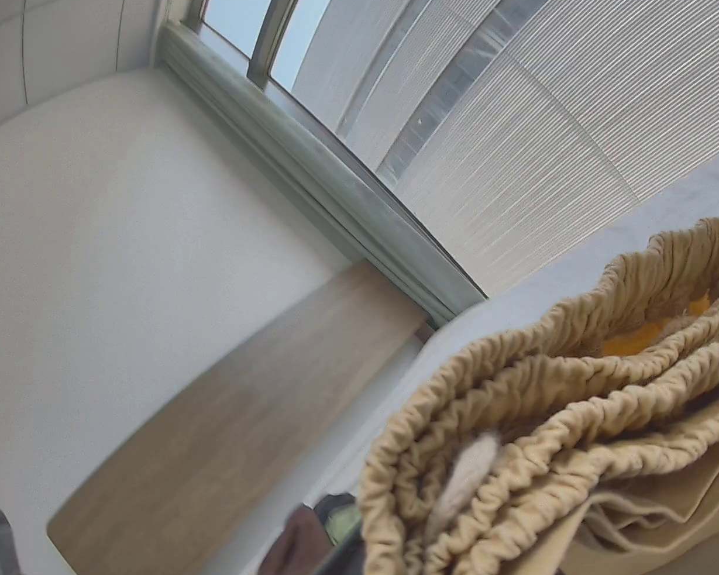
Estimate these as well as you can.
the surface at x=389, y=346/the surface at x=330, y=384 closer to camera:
the surface at x=330, y=384
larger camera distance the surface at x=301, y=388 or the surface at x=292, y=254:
the surface at x=292, y=254
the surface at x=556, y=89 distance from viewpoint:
28.3 inches
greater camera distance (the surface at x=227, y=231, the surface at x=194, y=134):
the surface at x=194, y=134
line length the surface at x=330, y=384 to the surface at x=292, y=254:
24.0 inches
